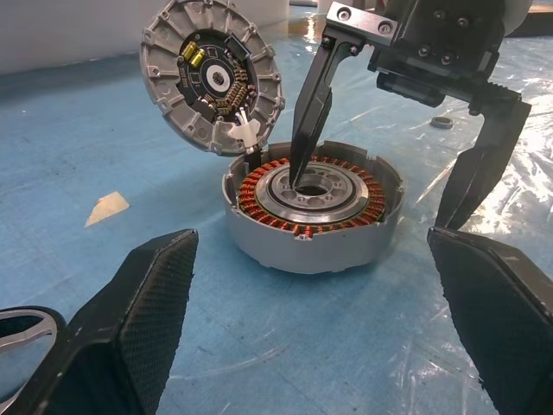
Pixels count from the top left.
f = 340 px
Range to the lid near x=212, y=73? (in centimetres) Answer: It's 18.1 cm away.
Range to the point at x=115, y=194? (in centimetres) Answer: It's 23.2 cm away.
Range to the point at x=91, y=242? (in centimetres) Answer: It's 19.4 cm away.
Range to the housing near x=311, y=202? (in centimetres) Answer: It's 16.5 cm away.
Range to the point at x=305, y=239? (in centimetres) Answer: It's 14.4 cm away.
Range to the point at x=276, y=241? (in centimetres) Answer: It's 14.8 cm away.
